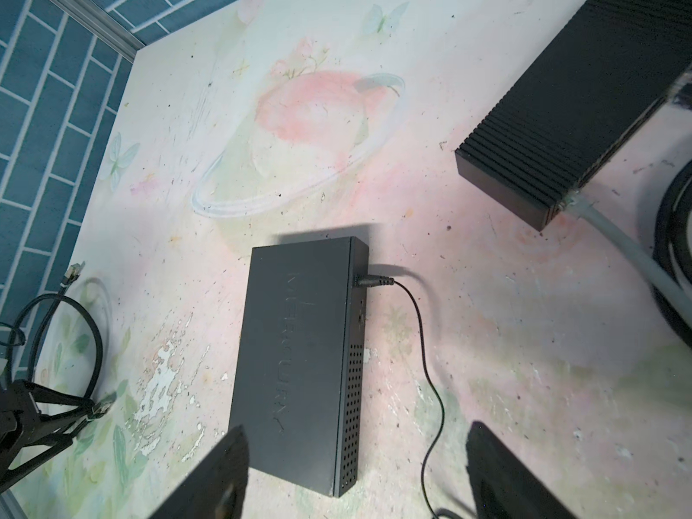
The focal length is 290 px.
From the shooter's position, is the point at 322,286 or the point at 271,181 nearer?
the point at 322,286

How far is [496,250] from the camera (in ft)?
0.619

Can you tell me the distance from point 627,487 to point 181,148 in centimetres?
52.2

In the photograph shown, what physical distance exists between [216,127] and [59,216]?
1.286 ft

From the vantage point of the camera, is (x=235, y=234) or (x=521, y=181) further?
(x=235, y=234)

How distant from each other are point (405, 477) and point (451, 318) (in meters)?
0.100

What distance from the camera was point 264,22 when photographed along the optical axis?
0.386 meters

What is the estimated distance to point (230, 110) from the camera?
1.238 ft

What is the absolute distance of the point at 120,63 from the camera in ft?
1.997

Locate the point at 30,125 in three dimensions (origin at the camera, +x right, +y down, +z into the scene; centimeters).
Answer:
(-52.0, -20.6, 50.6)

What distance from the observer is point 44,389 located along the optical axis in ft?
1.028

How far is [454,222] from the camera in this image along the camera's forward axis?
20.6 cm

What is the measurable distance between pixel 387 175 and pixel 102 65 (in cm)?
66.7

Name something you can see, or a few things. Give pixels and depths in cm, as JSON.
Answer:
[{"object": "switch", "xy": [299, 359], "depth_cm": 21.2}]

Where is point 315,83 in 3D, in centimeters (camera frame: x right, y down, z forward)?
(-3.1, -17.1, 31.2)

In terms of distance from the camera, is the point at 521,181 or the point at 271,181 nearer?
the point at 521,181

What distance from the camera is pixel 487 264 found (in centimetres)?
18.9

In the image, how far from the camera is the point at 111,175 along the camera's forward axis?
504 millimetres
